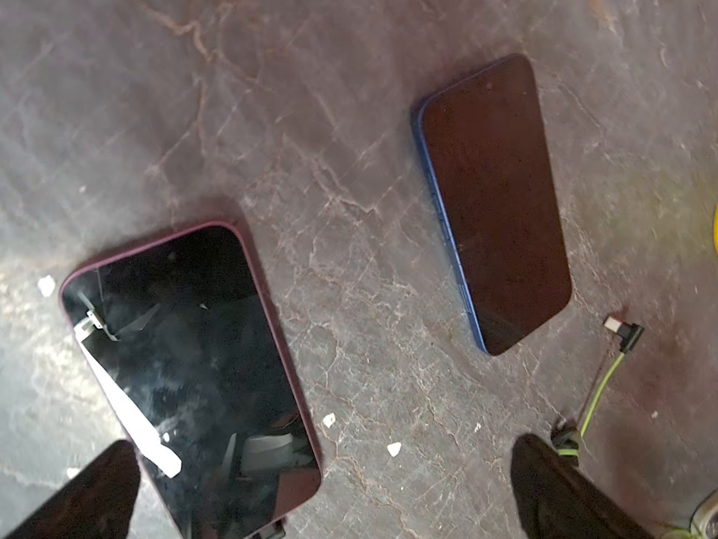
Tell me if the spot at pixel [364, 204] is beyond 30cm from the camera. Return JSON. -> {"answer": false}
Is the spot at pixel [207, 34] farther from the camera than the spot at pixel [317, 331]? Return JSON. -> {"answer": false}
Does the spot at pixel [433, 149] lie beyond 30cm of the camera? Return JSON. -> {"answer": false}
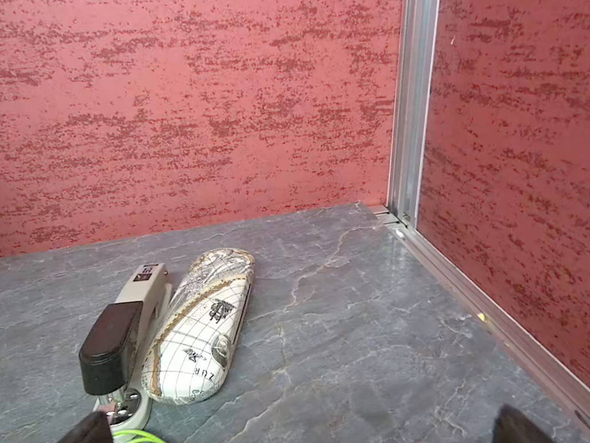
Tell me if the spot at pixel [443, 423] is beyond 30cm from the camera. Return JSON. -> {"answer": false}
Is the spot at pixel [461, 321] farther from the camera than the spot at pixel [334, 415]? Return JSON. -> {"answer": true}
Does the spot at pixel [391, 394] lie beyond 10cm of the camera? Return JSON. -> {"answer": true}
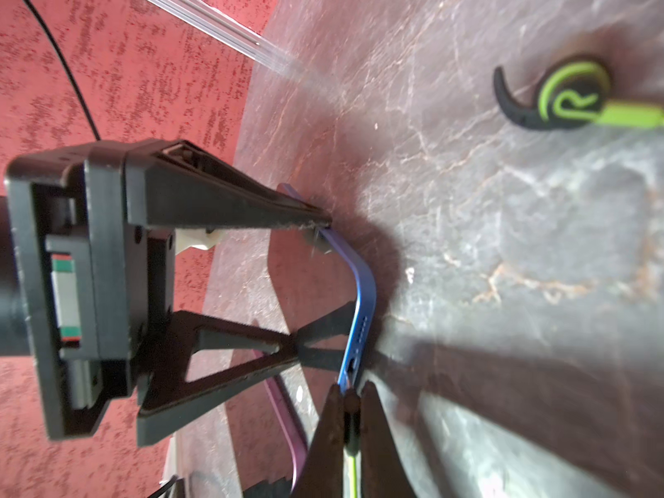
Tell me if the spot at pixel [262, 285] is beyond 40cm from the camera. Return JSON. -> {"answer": false}
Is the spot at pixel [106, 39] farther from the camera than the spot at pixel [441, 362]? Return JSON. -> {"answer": true}
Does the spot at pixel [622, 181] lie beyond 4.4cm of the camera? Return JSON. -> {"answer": true}
